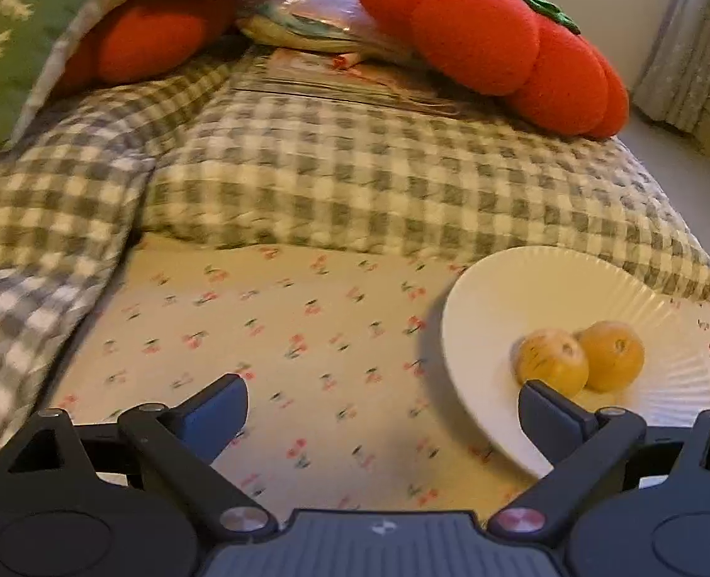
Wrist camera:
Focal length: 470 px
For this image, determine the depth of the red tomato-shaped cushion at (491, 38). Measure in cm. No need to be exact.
39 centimetres
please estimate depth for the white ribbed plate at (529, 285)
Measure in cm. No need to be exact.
34 centimetres
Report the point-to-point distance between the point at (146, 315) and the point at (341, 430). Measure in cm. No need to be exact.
16 centimetres
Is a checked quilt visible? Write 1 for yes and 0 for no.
1
